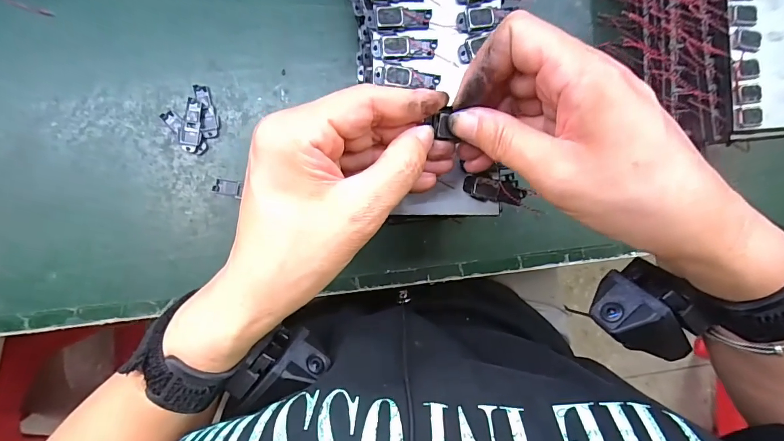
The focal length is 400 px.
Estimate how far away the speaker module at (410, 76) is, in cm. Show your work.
Edges: (372, 74), (440, 81)
Actual span ~ 4.2 cm
Span in the image = sqrt((440 - 372)**2 + (81 - 74)**2) = 68 px
Depth = focal length * actual span / span in the image = 400 * 4.2 / 68 = 24.7 cm
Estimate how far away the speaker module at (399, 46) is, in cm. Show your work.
Edges: (370, 47), (436, 47)
Actual span ~ 4.1 cm
Span in the image = 436 - 370 = 66 px
Depth = focal length * actual span / span in the image = 400 * 4.1 / 66 = 24.8 cm
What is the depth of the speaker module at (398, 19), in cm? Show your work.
Edges: (365, 17), (431, 17)
Actual span ~ 4.0 cm
Span in the image = 431 - 365 = 66 px
Depth = focal length * actual span / span in the image = 400 * 4.0 / 66 = 24.2 cm
